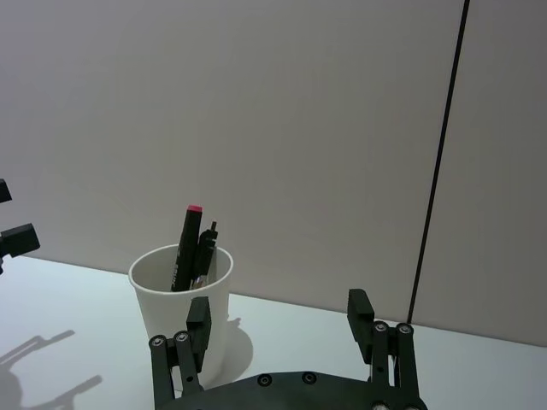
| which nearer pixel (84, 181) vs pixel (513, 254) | pixel (513, 254) |
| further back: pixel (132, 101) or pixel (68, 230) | pixel (68, 230) |
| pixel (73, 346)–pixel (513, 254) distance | 47.0 cm |
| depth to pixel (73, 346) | 36.2 cm |
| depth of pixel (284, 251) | 40.9 cm |
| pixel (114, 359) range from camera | 34.8 cm |
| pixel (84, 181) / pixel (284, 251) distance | 29.0 cm |
